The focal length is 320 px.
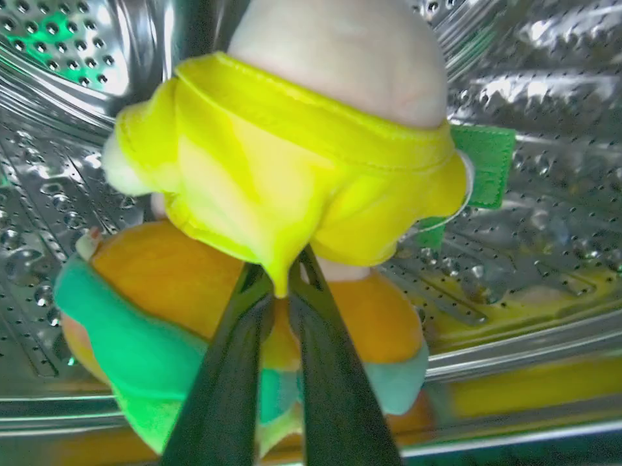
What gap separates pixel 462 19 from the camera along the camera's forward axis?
269 millimetres

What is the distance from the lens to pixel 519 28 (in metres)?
0.261

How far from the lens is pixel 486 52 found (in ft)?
0.893

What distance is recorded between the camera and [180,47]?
25.5 cm

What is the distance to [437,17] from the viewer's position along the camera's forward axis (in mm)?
269

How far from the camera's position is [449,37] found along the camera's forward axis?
10.91 inches
